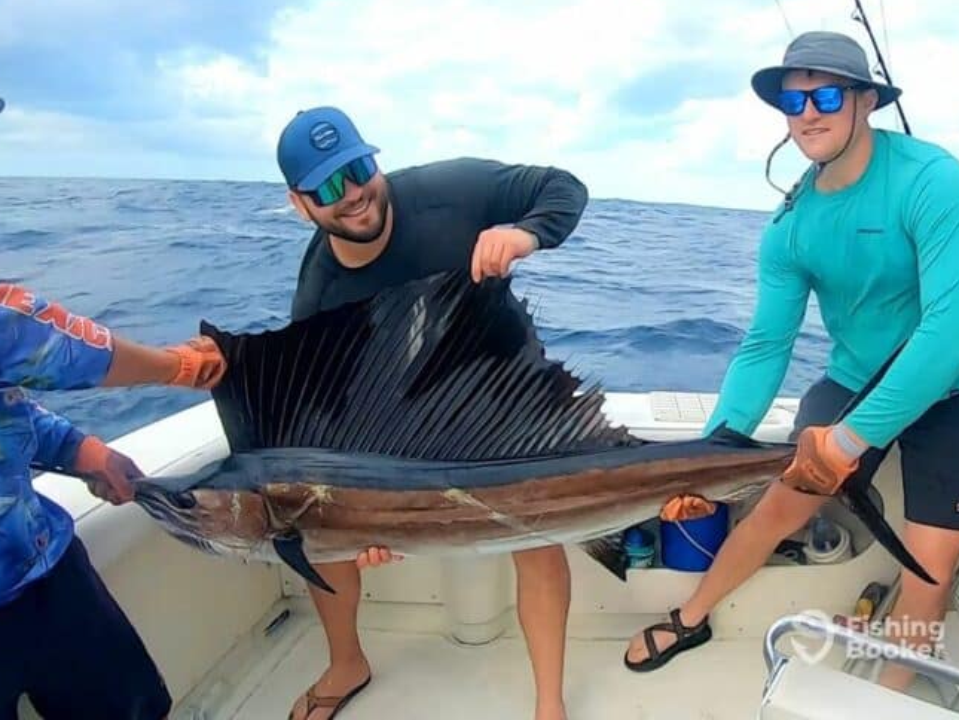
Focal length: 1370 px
Taking depth into account, the teal rashguard sleeve at (940, 304) and the blue baseball cap at (318, 146) are 1.3 m apart.
In camera coordinates, the gray bucket hat at (822, 61) has a depth of 2.8 m.
Looking through the camera, the blue baseball cap at (318, 146) is about 2.7 m away.
The camera is separated from the teal rashguard sleeve at (940, 304) by 2.7 m.
